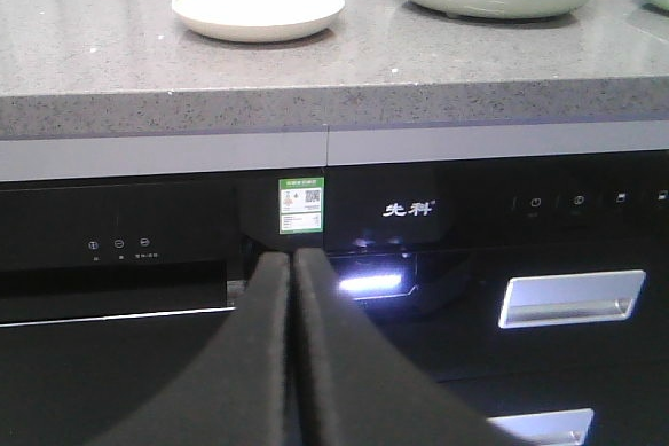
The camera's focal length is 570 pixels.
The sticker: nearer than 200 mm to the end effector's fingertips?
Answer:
no
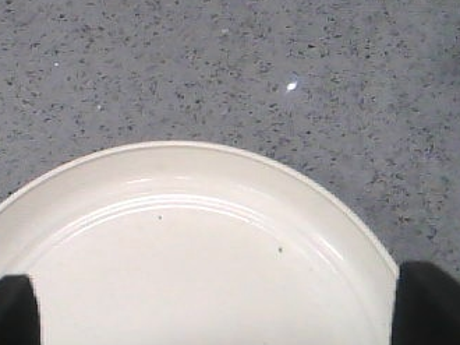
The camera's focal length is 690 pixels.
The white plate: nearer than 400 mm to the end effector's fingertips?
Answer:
yes
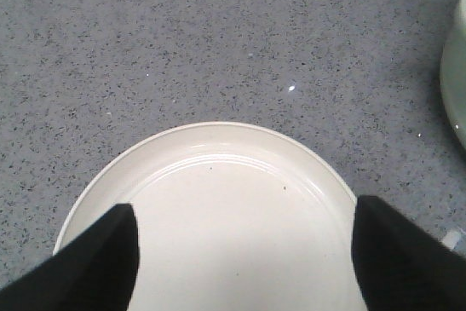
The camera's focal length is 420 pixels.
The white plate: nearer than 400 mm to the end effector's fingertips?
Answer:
yes
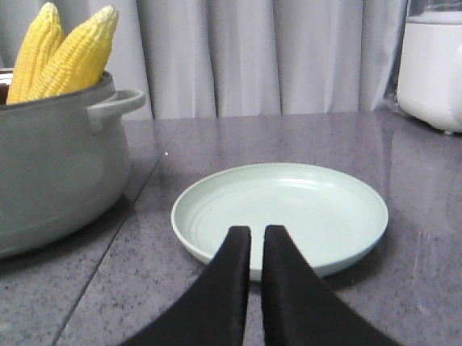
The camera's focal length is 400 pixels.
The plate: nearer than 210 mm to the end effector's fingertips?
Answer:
no
